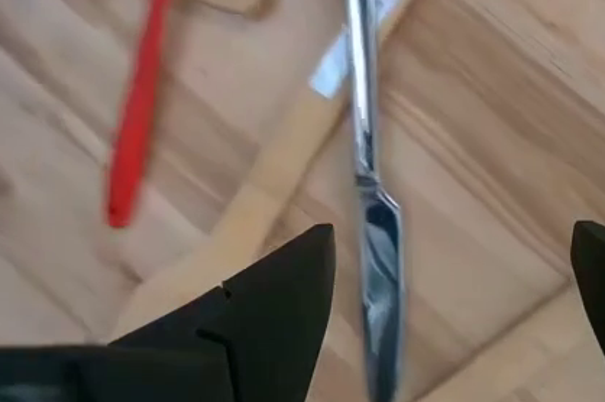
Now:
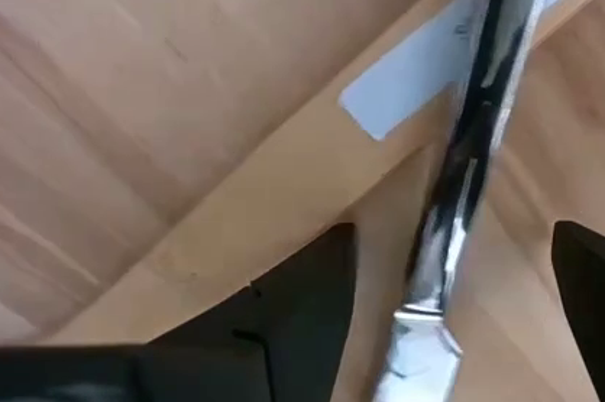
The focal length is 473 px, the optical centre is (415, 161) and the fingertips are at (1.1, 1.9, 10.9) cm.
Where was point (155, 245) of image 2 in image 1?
[247, 175]
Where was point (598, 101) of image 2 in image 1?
[435, 59]
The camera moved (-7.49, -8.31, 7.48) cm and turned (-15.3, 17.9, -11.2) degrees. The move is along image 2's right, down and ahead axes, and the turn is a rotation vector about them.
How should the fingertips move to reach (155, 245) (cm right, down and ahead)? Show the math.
Same point in image 1: (247, 175)
Lens distortion: small
Without the rotation = (247, 175) rotated by (15.3, -17.9, 11.2) degrees = (55, -22)
Disparity in y = -22 - 245 = -267 px
Pixels from centre = -22 - 161 = -183 px
Depth = (focal length · move down - pixels from centre · move ahead) / disparity = (473 · (-8.31) - (-183) · 7.48) / (-267) = (-3930.63 - (-1368.84)) / (-267) = -2561.79 / (-267) = 9.6 cm
Right of the camera = (x - centre x) · depth / focal length = (155 - 415) · 9.6 / 473 = -5.3 cm
Down from the camera = (y - centre y) · depth / focal length = (245 - 161) · 9.6 / 473 = 1.7 cm
Offset = (right, down, depth) - fingertips = (-5.3, 1.7, 9.6) - (1.1, 1.9, 10.9) = (-6.4, -0.2, -1.3) cm
Between the fingers? no
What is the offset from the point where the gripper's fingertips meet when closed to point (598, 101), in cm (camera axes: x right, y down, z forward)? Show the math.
Same point in image 1: (435, 59)
Lens distortion: small
Without the rotation = (435, 59) rotated by (15.3, -17.9, 11.2) degrees = (315, -100)
Disparity in x = 315 - 598 = -283 px
Pixels from centre = 315 - 415 = -100 px
Depth = (focal length · move right - pixels from centre · move ahead) / disparity = (473 · (-7.49) - (-100) · 7.48) / (-283) = (-3542.77 - (-748)) / (-283) = -2794.77 / (-283) = 9.9 cm
Right of the camera = (x - centre x) · depth / focal length = (598 - 415) · 9.9 / 473 = 3.8 cm
Down from the camera = (y - centre y) · depth / focal length = (101 - 161) · 9.9 / 473 = -1.3 cm
Offset = (right, down, depth) - fingertips = (3.8, -1.3, 9.9) - (1.1, 1.9, 10.9) = (2.7, -3.2, -1.0) cm
Between the fingers? no
